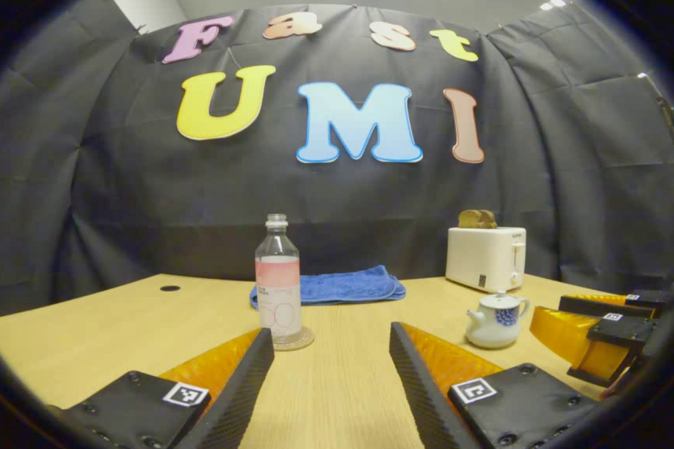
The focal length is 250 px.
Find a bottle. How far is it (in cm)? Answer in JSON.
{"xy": [277, 255], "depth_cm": 33.9}
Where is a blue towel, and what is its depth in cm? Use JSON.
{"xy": [371, 284], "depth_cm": 58.9}
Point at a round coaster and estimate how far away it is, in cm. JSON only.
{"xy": [304, 339], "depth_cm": 35.2}
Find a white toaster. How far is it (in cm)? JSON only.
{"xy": [485, 253], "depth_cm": 50.9}
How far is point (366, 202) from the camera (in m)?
0.721
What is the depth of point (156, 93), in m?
0.713
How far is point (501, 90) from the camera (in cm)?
77.1
